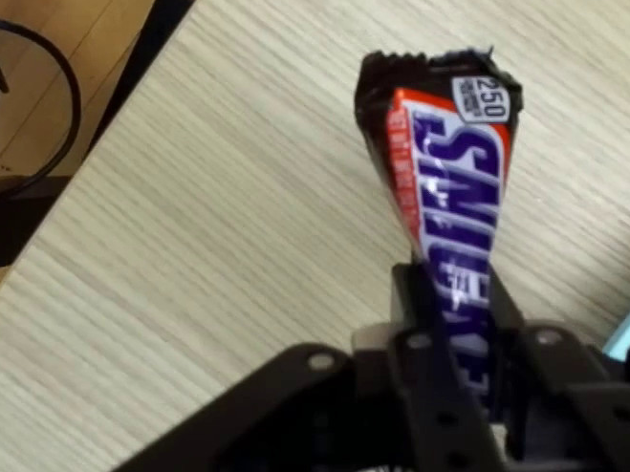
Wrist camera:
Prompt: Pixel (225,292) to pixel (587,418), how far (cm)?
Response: 16.2

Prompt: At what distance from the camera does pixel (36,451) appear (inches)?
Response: 10.0

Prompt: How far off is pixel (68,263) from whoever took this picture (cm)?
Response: 24.7

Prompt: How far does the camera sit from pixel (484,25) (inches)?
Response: 9.0

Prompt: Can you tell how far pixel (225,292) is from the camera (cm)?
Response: 24.2

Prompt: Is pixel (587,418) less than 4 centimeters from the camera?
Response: No.

